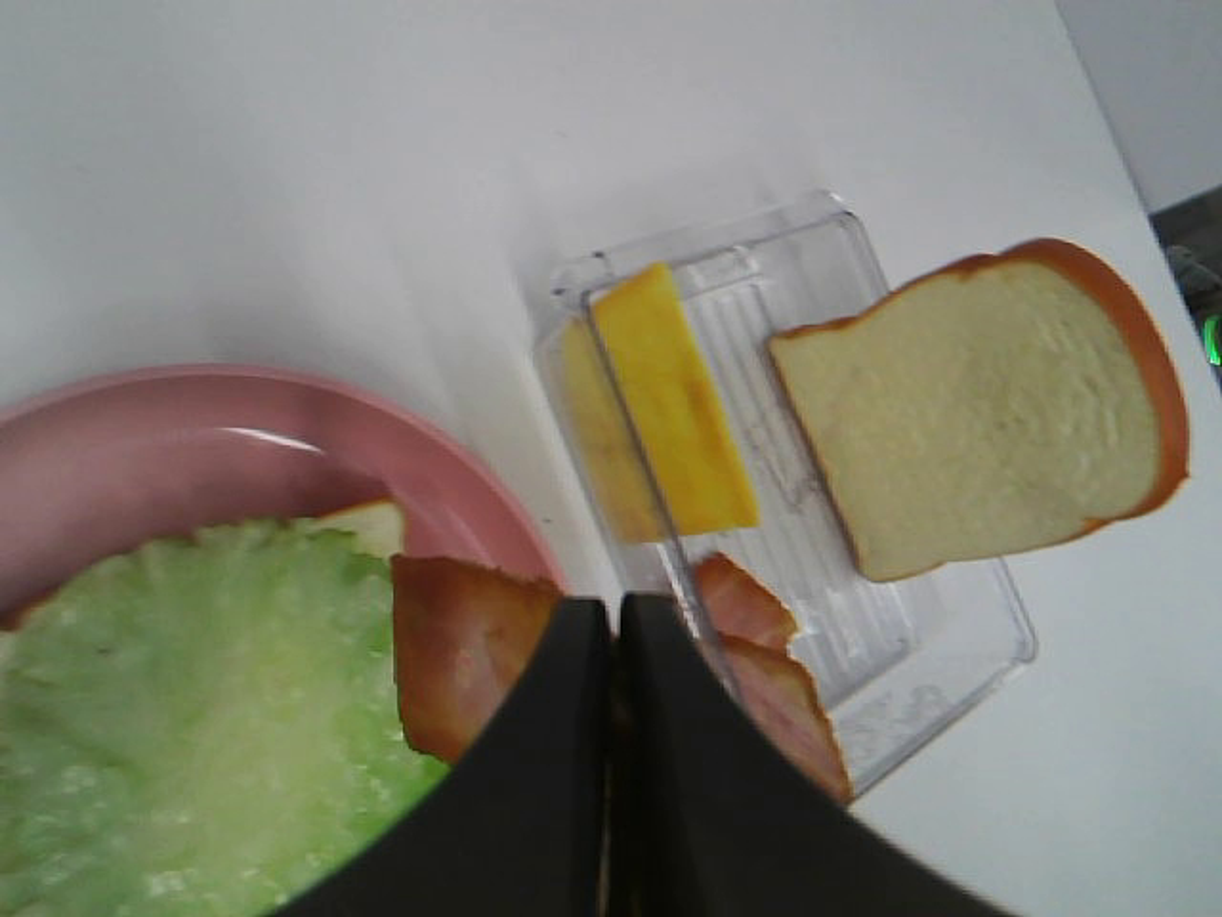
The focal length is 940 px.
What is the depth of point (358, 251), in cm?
32.1
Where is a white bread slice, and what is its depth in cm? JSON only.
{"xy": [995, 411], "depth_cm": 31.9}
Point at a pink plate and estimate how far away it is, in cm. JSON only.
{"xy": [121, 459], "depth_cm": 26.5}
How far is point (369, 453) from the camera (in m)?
0.292
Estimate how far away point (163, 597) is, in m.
0.242
